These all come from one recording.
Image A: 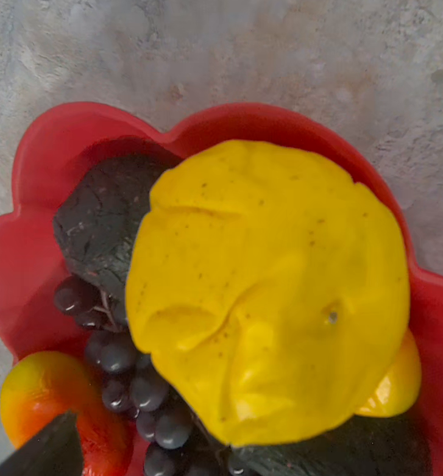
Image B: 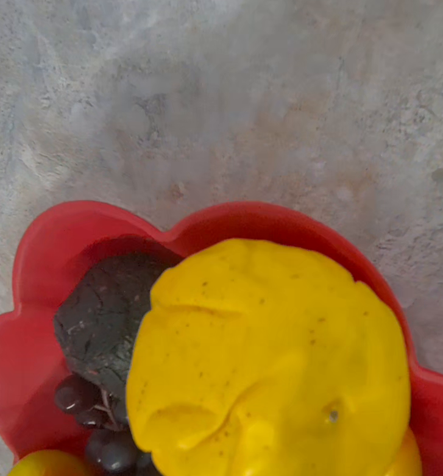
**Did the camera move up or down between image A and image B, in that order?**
up

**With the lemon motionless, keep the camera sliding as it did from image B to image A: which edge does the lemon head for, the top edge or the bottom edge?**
the top edge

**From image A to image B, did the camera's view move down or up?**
up

